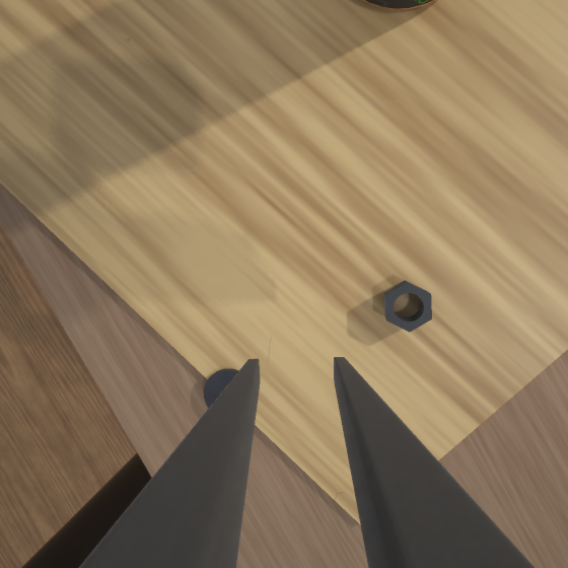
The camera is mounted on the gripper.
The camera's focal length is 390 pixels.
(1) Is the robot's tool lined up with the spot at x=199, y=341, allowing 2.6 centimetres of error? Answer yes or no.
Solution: No.
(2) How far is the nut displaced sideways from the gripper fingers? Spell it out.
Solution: Right: four centimetres.
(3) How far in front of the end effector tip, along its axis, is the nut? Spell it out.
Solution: Four centimetres.
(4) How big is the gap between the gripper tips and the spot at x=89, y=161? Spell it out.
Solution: Thirteen centimetres.
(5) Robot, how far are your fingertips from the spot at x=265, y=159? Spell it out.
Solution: Nine centimetres.
